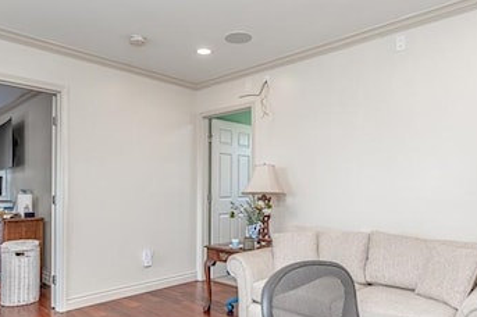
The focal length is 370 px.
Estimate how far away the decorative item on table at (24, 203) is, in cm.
487.5
